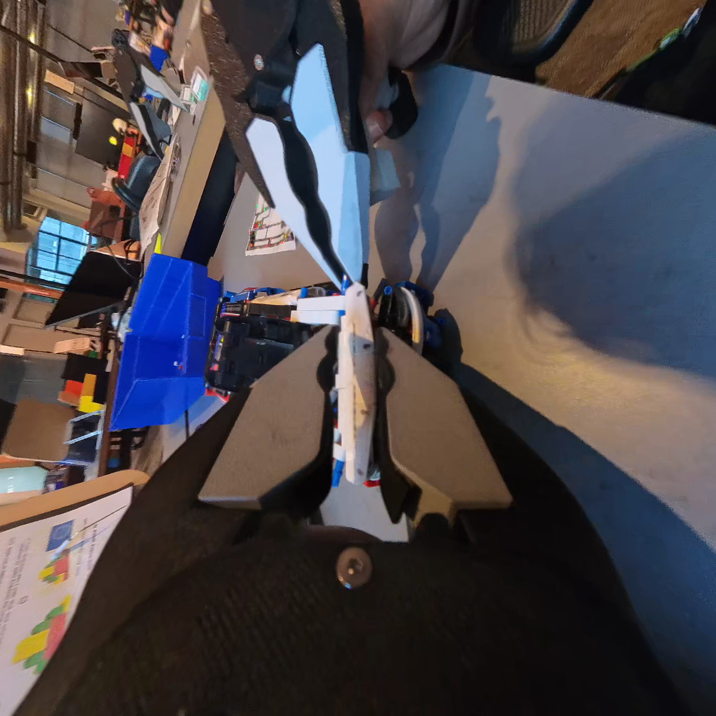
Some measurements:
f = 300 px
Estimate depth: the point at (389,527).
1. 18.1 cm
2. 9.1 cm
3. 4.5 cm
1.
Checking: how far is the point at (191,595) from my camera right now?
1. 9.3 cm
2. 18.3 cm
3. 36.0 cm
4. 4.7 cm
4.
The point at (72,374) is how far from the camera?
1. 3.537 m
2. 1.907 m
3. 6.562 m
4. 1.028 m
1.
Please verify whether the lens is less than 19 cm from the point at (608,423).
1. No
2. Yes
2.
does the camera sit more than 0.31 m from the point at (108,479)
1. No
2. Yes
2.
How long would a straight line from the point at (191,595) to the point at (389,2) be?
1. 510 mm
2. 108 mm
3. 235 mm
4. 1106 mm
3.
